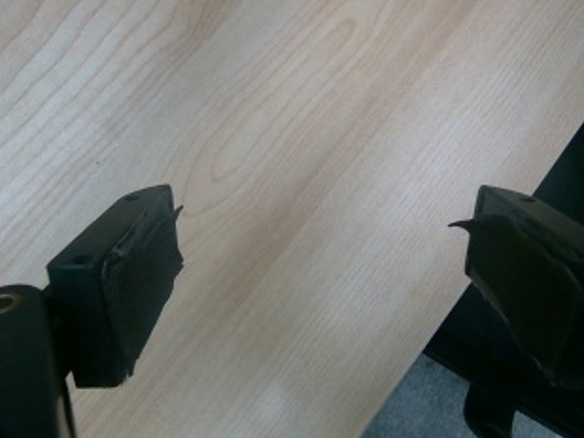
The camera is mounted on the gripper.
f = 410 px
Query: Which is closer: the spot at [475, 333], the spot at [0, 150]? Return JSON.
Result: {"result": "spot at [0, 150]"}
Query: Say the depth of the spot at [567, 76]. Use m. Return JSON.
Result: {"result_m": 0.214}
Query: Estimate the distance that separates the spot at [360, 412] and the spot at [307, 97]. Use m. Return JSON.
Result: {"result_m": 0.153}
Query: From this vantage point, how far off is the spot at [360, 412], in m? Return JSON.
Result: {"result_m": 0.194}
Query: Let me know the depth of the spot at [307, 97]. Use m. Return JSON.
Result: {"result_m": 0.197}
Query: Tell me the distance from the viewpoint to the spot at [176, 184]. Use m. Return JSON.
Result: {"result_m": 0.188}
